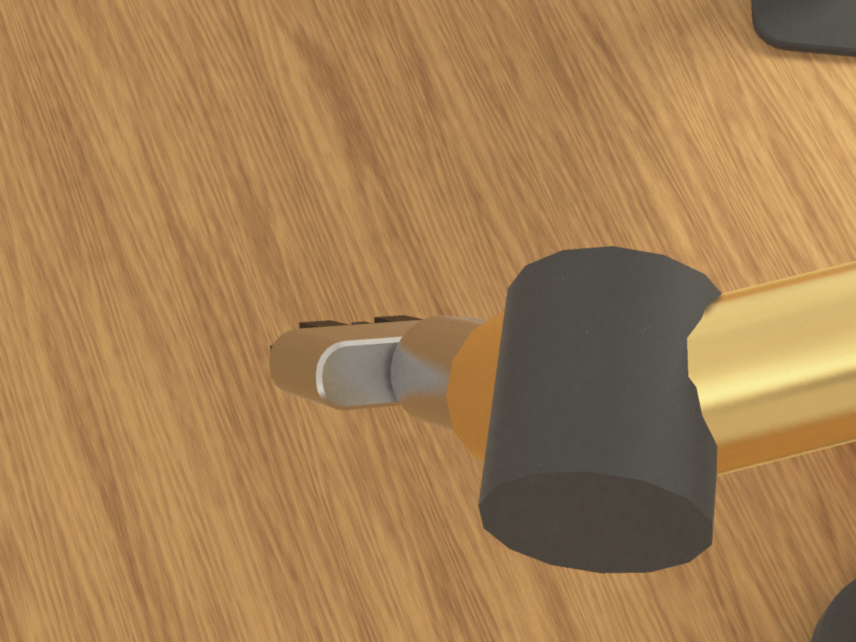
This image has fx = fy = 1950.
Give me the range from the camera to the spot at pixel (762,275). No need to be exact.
Roughly 1.4 m from the viewpoint.

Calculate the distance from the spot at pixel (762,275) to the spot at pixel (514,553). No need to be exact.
About 0.3 m apart.

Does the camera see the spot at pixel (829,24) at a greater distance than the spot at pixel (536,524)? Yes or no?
Yes

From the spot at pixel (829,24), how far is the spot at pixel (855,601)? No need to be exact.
About 0.5 m, straight-line.

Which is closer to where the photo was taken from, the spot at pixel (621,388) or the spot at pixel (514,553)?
Closer: the spot at pixel (621,388)

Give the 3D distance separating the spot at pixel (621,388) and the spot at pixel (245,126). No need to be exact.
That's roughly 0.8 m.

